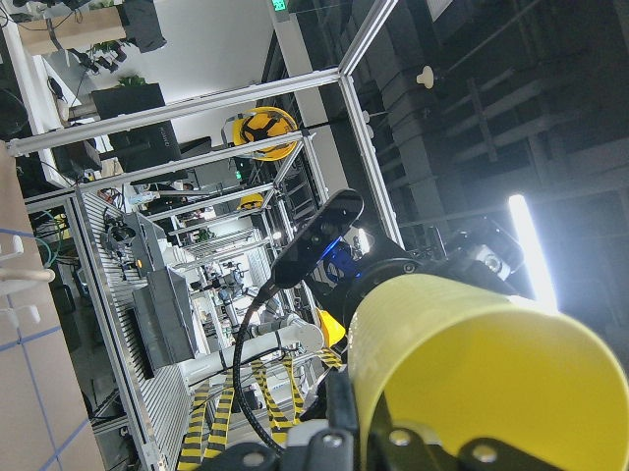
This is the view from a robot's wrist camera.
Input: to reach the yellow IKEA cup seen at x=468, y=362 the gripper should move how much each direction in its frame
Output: 1.8 inches right, then 0.3 inches up, then 0.7 inches forward
